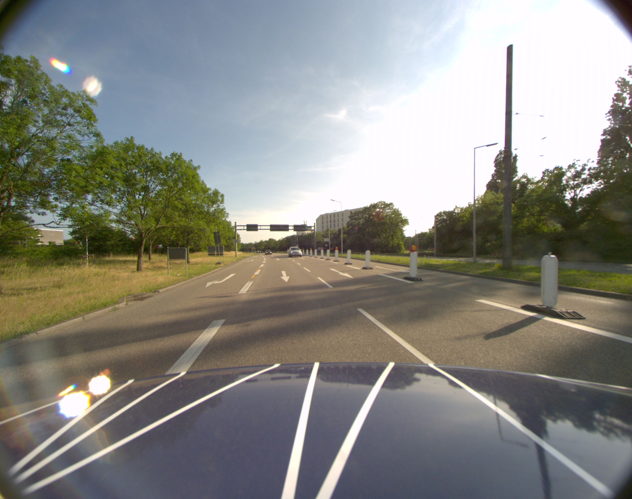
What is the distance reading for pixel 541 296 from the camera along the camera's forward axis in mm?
4535

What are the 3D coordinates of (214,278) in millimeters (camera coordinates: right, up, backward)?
(-6369, -1609, -13725)

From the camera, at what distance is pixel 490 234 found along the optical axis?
37789mm

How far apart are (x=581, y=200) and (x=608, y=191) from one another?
2772 mm

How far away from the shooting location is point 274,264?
23137 millimetres

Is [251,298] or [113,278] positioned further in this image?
[113,278]

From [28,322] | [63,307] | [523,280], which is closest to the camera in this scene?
[28,322]

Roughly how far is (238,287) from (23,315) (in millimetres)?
5904

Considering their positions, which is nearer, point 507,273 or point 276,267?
point 507,273

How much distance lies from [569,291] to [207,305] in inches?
428

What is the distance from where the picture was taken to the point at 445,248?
155 feet

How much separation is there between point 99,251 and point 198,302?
4266cm

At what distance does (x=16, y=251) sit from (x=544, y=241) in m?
57.5

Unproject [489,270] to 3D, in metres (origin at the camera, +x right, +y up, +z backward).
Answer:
(8.86, -0.94, -11.39)

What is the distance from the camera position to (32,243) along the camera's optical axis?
1038 inches

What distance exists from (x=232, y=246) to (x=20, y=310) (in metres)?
74.6

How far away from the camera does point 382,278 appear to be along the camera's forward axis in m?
11.0

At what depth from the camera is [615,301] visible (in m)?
5.47

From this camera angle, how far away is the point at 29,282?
34.9ft

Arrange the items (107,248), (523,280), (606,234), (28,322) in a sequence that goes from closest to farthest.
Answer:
(28,322), (523,280), (606,234), (107,248)

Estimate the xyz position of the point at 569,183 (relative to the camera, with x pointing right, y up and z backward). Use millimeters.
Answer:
(31271, 8435, -27483)

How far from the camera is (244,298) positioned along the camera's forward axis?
7633 mm

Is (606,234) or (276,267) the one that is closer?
(276,267)
